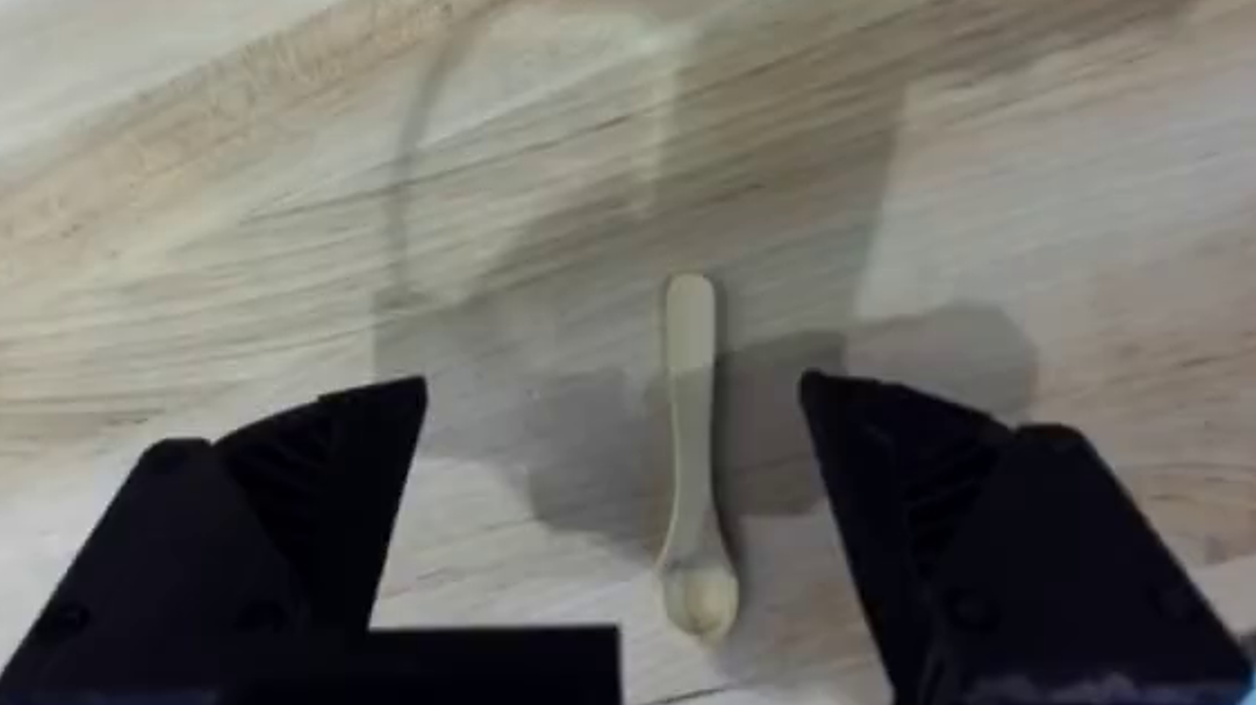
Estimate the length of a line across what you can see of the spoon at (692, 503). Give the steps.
True span ≈ 10.9 cm
Endpoints: (675, 276), (703, 640)
Apparent span = √((703 - 675)² + (640 - 276)²) = 365 px
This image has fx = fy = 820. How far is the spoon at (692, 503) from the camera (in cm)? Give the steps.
Depth = focal length · true span / apparent span = 820 · 10.9 / 365 = 24.5 cm
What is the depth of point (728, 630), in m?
0.246
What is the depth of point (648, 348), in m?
0.234
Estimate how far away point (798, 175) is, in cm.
21.9
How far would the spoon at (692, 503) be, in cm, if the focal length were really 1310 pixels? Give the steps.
Depth = focal length · true span / apparent span = 1310 · 10.9 / 365 = 39.1 cm
